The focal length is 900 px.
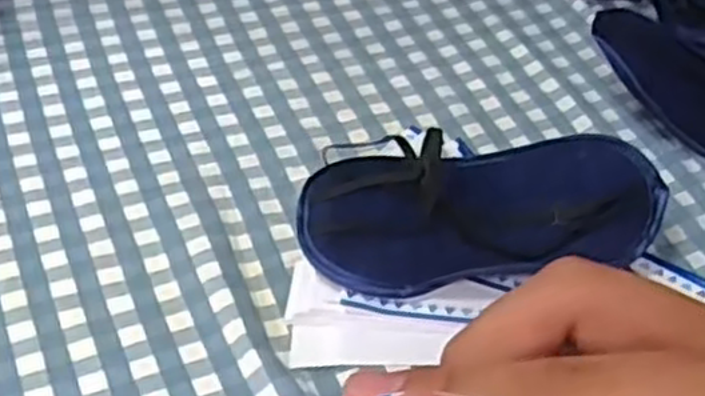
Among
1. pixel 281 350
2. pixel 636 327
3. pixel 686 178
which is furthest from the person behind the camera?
pixel 686 178

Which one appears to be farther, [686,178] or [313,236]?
[686,178]

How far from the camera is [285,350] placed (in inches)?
15.48

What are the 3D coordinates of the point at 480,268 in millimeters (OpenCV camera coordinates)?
(59, 32, 408)

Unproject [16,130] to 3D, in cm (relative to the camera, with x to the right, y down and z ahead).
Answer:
(-16.9, -3.5, 49.3)

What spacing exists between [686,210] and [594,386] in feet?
0.954

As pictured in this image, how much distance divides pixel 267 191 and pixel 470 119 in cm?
11.9

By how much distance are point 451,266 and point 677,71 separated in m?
0.196

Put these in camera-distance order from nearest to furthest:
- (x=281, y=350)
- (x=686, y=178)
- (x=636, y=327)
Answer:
(x=636, y=327) < (x=281, y=350) < (x=686, y=178)

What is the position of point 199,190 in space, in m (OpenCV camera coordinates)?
(-0.073, -0.004, 0.460)

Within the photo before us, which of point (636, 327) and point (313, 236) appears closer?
point (636, 327)

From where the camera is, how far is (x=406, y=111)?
500mm

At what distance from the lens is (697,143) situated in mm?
474

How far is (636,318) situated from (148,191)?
0.310 m

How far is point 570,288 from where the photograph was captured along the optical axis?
0.204 metres

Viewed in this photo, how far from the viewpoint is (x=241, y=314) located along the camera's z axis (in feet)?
1.316

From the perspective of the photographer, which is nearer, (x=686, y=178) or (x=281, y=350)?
(x=281, y=350)

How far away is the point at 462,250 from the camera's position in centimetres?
41.5

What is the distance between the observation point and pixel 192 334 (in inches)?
15.87

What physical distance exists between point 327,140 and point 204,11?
13.6 cm

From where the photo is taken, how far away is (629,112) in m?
0.496

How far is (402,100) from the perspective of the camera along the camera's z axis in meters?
0.507

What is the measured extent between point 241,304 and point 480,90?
19.5cm
